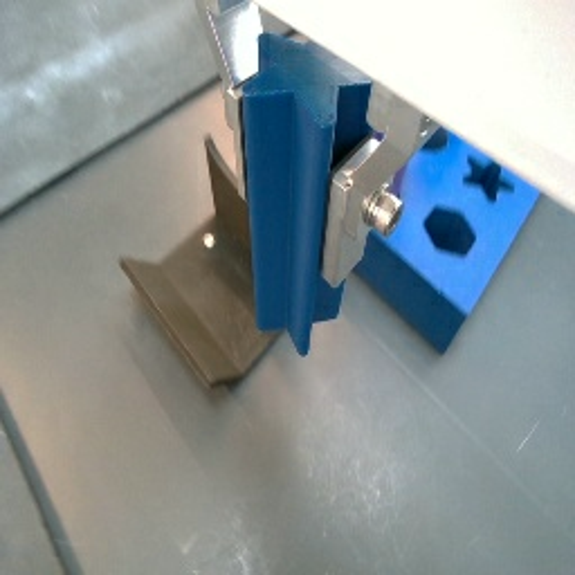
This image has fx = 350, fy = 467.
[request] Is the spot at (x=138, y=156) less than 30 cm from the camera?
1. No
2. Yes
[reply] 1
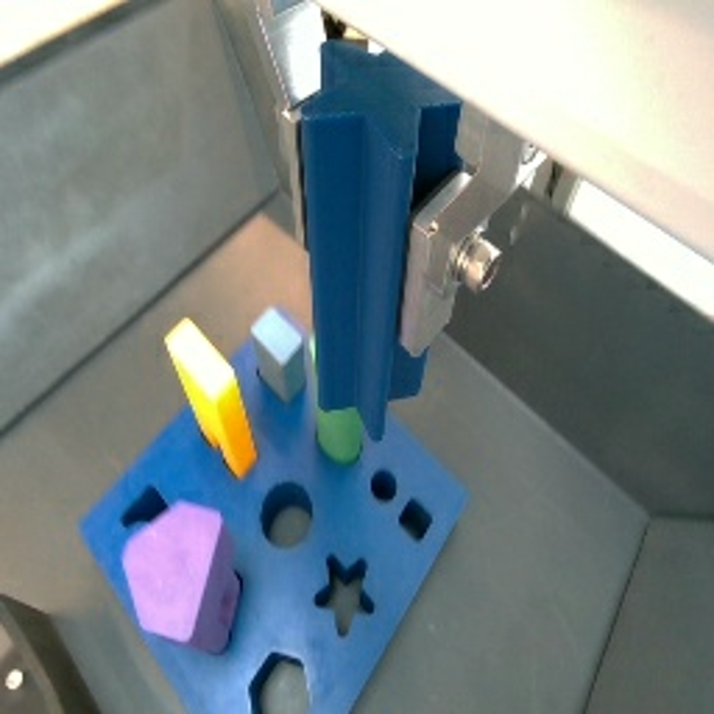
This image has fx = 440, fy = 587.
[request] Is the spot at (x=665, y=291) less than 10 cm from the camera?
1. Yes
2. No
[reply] 2
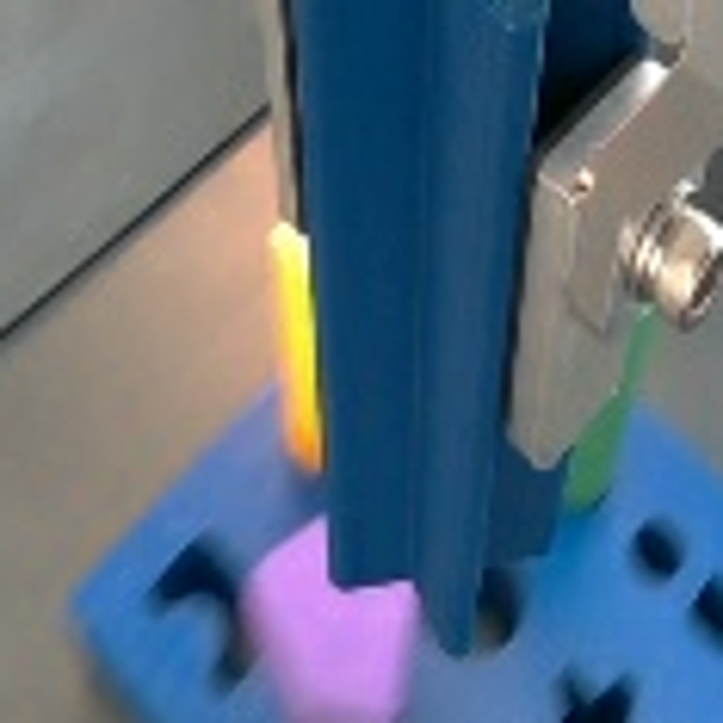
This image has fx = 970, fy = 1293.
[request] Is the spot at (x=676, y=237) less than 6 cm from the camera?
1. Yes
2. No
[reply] 2
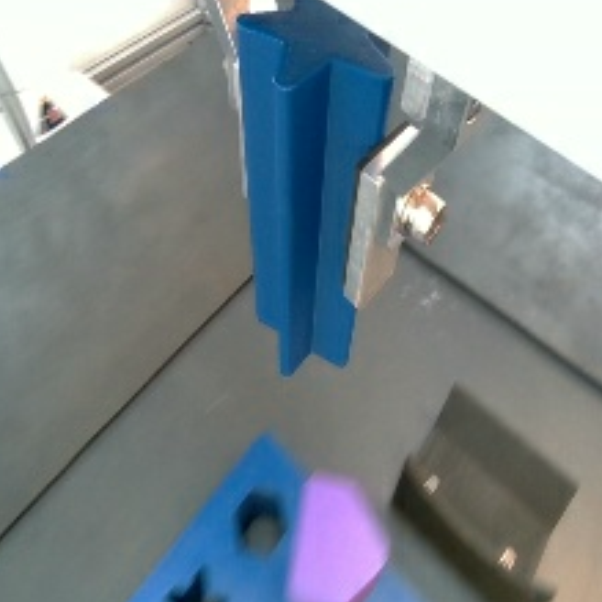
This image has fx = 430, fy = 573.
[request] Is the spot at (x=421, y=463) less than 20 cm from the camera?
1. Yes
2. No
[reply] 2
